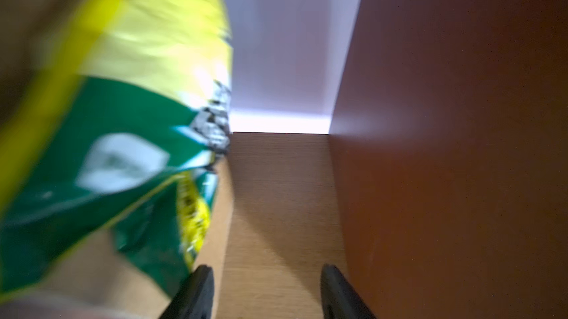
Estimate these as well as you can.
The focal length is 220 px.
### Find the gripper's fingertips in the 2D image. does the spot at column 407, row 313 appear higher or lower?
Lower.

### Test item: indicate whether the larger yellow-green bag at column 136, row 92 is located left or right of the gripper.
Left.

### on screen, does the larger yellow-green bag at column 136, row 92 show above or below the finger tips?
Above.

